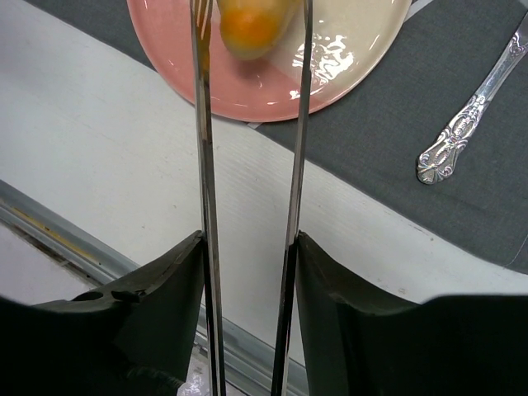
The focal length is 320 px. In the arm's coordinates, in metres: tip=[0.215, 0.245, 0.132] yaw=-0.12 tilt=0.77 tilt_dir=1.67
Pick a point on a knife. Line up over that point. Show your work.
Knife: at (470, 115)
Going straight down, the gripper lands at: (285, 203)
Gap right in the image ≈ 0.130 m
Gap up in the image ≈ 0.068 m
Image right, in the arm's axes = (cos(yaw), sin(yaw)) = (cos(-0.12), sin(-0.12)) = (0.993, -0.120)
Image up, in the arm's axes = (-sin(yaw), cos(yaw)) = (0.120, 0.993)
Move = gap right × image right + gap up × image up = 0.130 × (0.993, -0.120) + 0.068 × (0.120, 0.993) = (0.137, 0.052) m
Goal = tip + move = (0.215, 0.245) + (0.137, 0.052) = (0.352, 0.297) m
Distance to move = √(0.137² + 0.052²) = 0.147 m
Lined up to begin with (within 0.02 m)? 0.147 ≥ 0.02, so no
